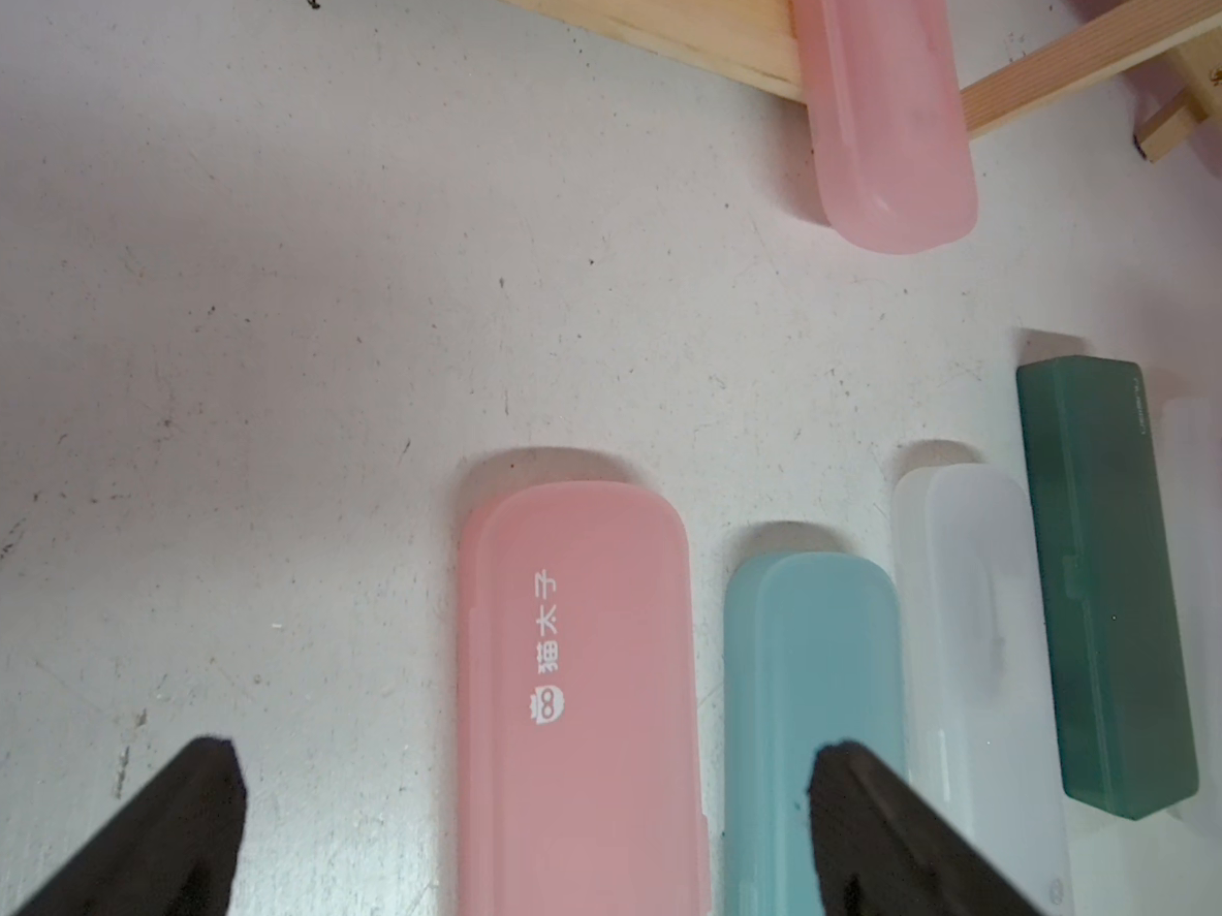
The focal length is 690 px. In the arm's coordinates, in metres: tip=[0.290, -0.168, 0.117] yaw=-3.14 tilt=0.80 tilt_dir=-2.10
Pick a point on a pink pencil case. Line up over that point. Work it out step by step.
Pink pencil case: at (581, 780)
Going straight down, the gripper lands at: (352, 662)
Error right in the picture ≈ 0.061 m
Error up in the picture ≈ -0.031 m
Picture right, in the arm's axes = (cos(yaw), sin(yaw)) = (cos(-3.14), sin(-3.14)) = (-1.000, -0.002)
Picture up, in the arm's axes = (-sin(yaw), cos(yaw)) = (0.002, -1.000)
Move = error right × picture right + error up × picture up = 0.061 × (-1.000, -0.002) + (-0.031) × (0.002, -1.000) = (-0.061, 0.031) m
New position = tip + move = (0.290, -0.168) + (-0.061, 0.031) = (0.229, -0.137) m
Distance to move = √((-0.061)² + 0.031²) = 0.068 m
Already lined up (within 0.02 m)? 0.068 ≥ 0.02, so no
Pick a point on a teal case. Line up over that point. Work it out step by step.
Teal case: at (809, 608)
Going straight down, the gripper lands at: (352, 662)
Error right in the picture ≈ 0.155 m
Error up in the picture ≈ 0.008 m
Picture right, in the arm's axes = (cos(yaw), sin(yaw)) = (cos(-3.14), sin(-3.14)) = (-1.000, -0.002)
Picture up, in the arm's axes = (-sin(yaw), cos(yaw)) = (0.002, -1.000)
Move = error right × picture right + error up × picture up = 0.155 × (-1.000, -0.002) + 0.008 × (0.002, -1.000) = (-0.155, -0.008) m
New position = tip + move = (0.290, -0.168) + (-0.155, -0.008) = (0.135, -0.176) m
Distance to move = √((-0.155)² + (-0.008)²) = 0.155 m
Already lined up (within 0.02 m)? 0.155 ≥ 0.02, so no
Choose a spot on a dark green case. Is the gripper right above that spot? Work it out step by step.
Dark green case: at (1084, 410)
Going straight down, the gripper lands at: (352, 662)
Error right in the picture ≈ 0.342 m
Error up in the picture ≈ 0.088 m
Picture right, in the arm's axes = (cos(yaw), sin(yaw)) = (cos(-3.14), sin(-3.14)) = (-1.000, -0.002)
Picture up, in the arm's axes = (-sin(yaw), cos(yaw)) = (0.002, -1.000)
Move = error right × picture right + error up × picture up = 0.342 × (-1.000, -0.002) + 0.088 × (0.002, -1.000) = (-0.342, -0.089) m
New position = tip + move = (0.290, -0.168) + (-0.342, -0.089) = (-0.052, -0.257) m
Distance to move = √((-0.342)² + (-0.089)²) = 0.353 m
Lined up (within 0.02 m)? 0.353 ≥ 0.02, so no
